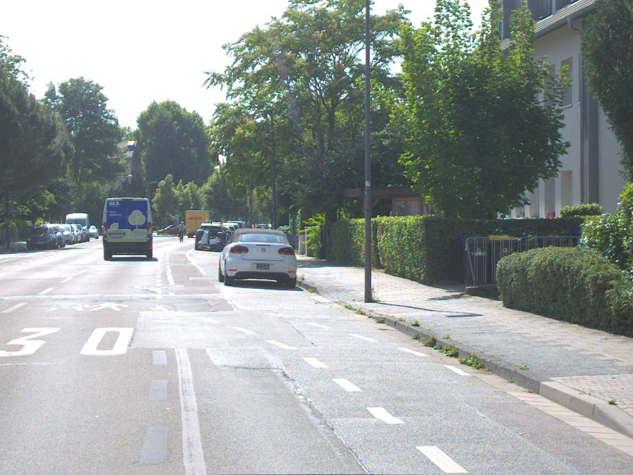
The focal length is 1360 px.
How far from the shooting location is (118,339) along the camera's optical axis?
61.0ft

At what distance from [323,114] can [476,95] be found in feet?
74.6

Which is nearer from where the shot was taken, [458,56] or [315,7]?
[458,56]

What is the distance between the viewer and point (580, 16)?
35872mm

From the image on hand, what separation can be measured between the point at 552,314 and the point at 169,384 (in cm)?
882

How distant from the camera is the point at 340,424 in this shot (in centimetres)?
1089

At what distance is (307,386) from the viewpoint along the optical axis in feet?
43.7

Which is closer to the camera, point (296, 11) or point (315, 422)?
point (315, 422)

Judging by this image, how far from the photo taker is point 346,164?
4859cm

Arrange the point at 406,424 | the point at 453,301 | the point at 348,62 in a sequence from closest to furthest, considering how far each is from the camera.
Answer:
the point at 406,424 → the point at 453,301 → the point at 348,62

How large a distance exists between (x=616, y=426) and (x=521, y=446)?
3.98ft

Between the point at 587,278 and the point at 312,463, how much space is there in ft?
33.5

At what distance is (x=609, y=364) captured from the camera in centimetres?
1453

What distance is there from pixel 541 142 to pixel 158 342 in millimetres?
14637

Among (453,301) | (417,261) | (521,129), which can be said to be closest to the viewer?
(453,301)

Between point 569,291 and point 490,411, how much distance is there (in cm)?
805

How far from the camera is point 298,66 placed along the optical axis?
1981 inches

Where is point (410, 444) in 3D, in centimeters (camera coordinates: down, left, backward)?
(149, -68, -982)

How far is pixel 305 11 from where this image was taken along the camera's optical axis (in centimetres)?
5230

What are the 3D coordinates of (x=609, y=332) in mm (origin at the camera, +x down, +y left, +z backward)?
(1255, -3894, -18035)

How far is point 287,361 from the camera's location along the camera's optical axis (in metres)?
15.7

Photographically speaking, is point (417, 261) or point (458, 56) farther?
point (417, 261)

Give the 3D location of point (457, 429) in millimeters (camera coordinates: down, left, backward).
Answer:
(1501, -1109, -10668)
